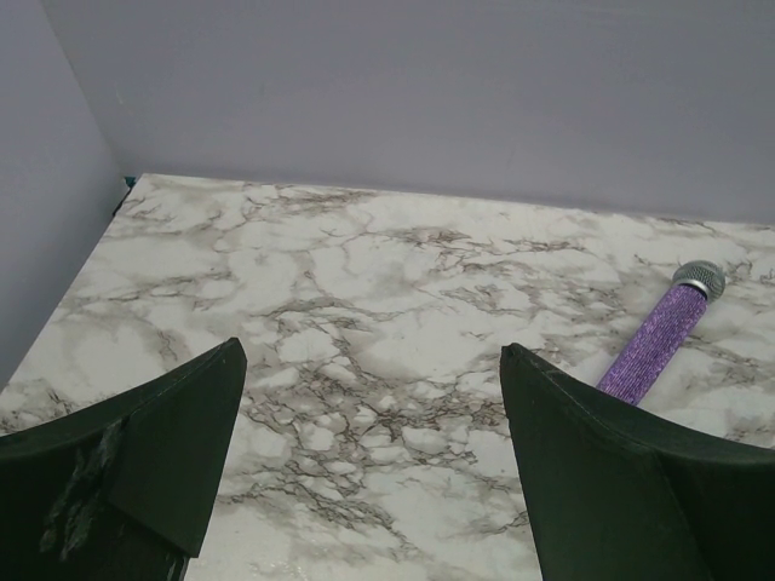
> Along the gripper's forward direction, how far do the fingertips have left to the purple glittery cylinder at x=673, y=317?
It's 20.6 cm.
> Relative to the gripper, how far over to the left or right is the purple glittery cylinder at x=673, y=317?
Close to 29.2 cm to the right.
